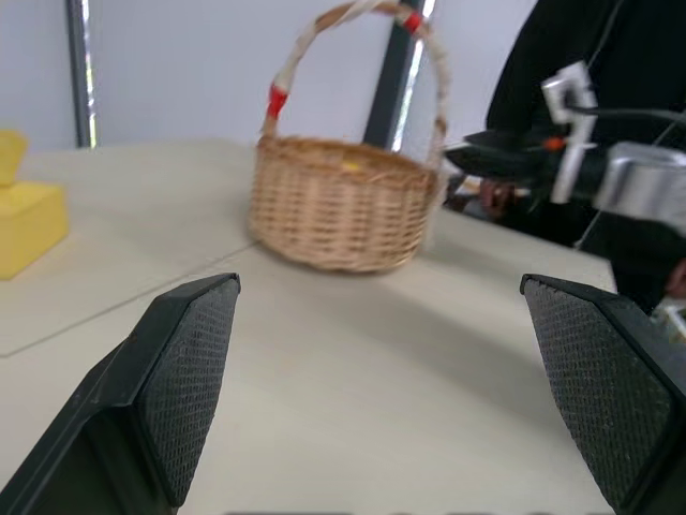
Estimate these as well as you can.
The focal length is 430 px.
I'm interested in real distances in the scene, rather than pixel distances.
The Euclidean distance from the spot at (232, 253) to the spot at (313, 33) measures 21.8 centimeters.
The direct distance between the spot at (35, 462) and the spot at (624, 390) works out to 8.4 centimeters.
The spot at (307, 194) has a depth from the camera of 38.6 centimeters.
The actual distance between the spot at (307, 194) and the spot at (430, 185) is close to 12.6 centimeters.
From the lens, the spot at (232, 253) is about 41.4 centimeters away.
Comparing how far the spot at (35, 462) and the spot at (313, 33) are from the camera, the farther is the spot at (313, 33).
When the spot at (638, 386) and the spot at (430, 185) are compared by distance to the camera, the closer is the spot at (638, 386).
